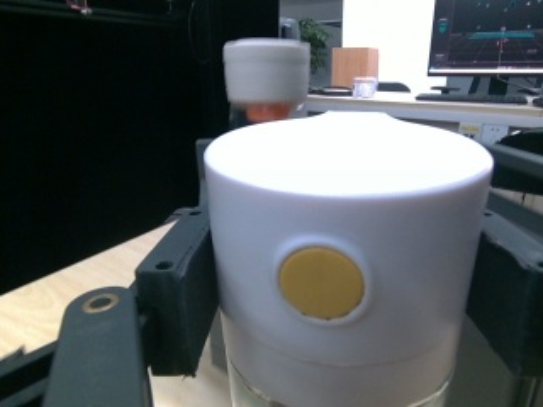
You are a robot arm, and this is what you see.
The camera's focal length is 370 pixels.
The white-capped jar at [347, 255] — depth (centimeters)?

Around 6.1 centimeters

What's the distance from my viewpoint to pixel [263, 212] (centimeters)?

Around 6.4 centimeters

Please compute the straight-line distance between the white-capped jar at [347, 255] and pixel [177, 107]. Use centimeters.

Around 173.0 centimeters

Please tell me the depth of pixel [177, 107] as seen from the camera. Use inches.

Around 66.1 inches

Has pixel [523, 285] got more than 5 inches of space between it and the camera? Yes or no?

No

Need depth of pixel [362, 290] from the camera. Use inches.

Around 2.5 inches

